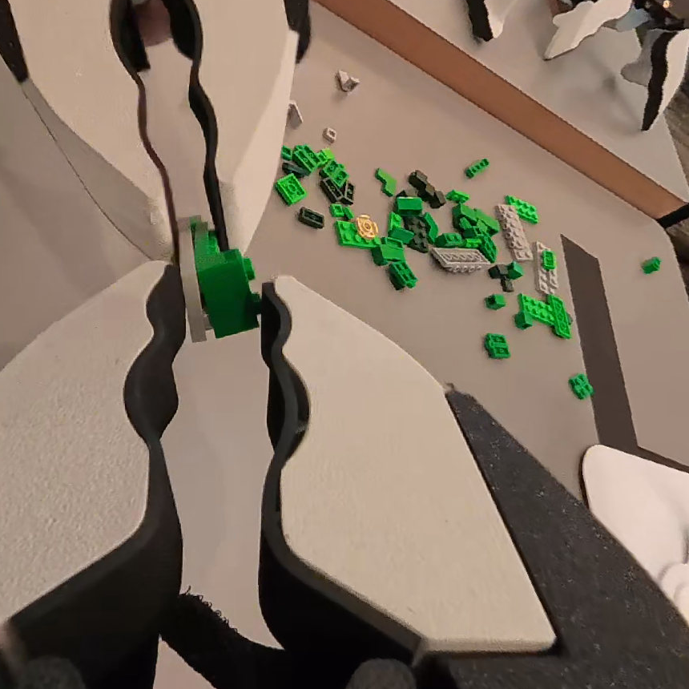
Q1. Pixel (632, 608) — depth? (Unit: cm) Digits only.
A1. 7.3

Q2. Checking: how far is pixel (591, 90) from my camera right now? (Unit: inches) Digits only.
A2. 26.4

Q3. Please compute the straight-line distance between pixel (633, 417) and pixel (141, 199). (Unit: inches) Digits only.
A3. 18.8

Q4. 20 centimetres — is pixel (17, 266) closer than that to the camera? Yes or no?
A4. No

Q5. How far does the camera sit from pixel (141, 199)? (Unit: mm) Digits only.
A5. 144

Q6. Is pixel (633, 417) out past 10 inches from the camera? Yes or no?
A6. Yes

